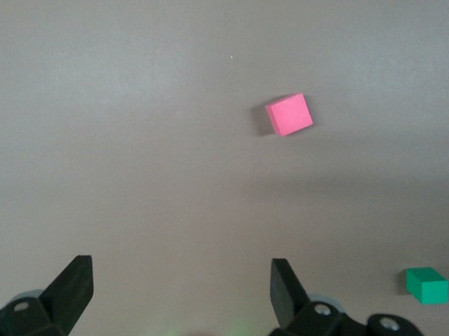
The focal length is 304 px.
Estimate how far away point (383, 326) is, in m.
0.095
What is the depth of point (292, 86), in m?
0.582
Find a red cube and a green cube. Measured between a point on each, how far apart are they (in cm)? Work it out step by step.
Red cube: pixel (290, 115), depth ≈ 53.5 cm
Green cube: pixel (426, 285), depth ≈ 59.7 cm
Difference in the image plane ≈ 43.7 cm
Depth difference = 59.7 - 53.5 = 6.2 cm
Total distance = √(difference in the image plane² + depth difference²) = √(43.7² + 6.2²) = 44.1 cm
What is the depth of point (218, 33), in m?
0.571
